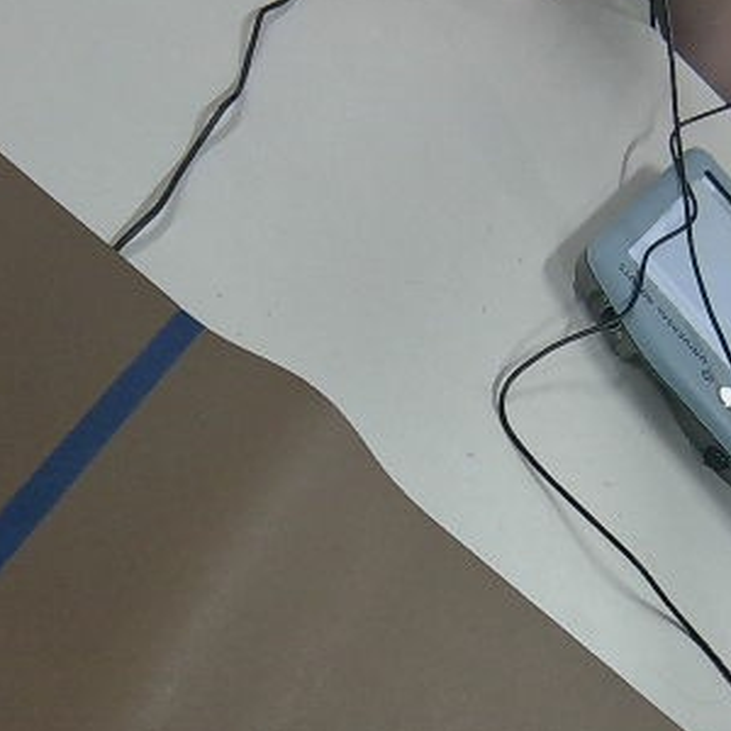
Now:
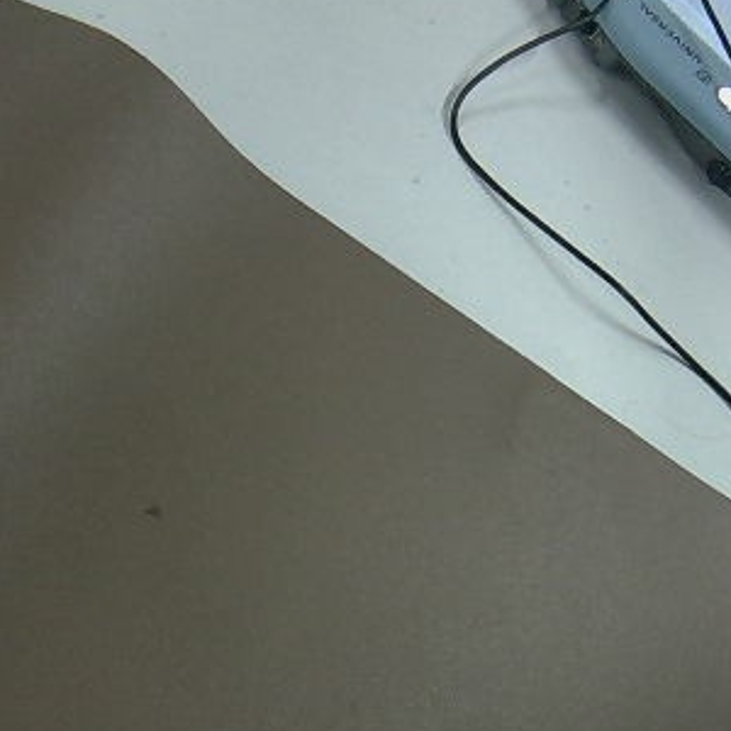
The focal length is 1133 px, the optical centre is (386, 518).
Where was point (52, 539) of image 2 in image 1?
out of view
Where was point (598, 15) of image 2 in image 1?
[623, 317]
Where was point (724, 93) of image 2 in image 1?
[725, 392]
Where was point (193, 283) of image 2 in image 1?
[356, 598]
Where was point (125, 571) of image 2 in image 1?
out of view
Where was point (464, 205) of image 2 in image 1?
[508, 479]
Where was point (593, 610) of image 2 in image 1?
out of view
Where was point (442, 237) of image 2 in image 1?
[490, 508]
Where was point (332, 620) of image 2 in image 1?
out of view
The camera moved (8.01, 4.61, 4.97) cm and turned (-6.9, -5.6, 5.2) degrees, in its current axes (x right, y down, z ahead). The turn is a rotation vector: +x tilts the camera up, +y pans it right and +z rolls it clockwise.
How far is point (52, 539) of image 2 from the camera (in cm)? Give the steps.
In image 1: out of view, so can't triangulate
Estimated depth: about 27.0 cm
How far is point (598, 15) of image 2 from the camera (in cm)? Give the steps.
In image 1: (623, 317)
Lens distortion: small
Corrected for the turn = (623, 317) rotated by (6.9, 5.6, -5.2) degrees = (724, 138)
Shift in x = 724 - 598 = 126 px
Pixels from centre = 724 - 386 = 338 px
Depth = (focal length * move right - pixels from centre * move ahead) / shift = (1133 * 8.01 - 338 * 4.97) / 126 = (9075.33 - 1679.86) / 126 = 7395.47 / 126 = 58.7 cm
